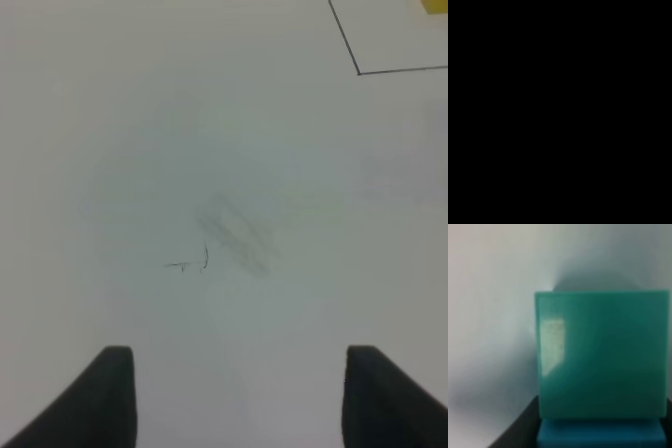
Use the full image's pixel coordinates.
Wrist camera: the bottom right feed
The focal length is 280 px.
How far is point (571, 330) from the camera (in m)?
0.09
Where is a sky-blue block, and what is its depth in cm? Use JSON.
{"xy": [601, 434], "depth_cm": 9.4}
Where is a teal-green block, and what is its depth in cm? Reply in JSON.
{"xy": [601, 354], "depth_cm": 9.0}
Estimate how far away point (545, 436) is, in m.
0.09
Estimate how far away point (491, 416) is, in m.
0.11
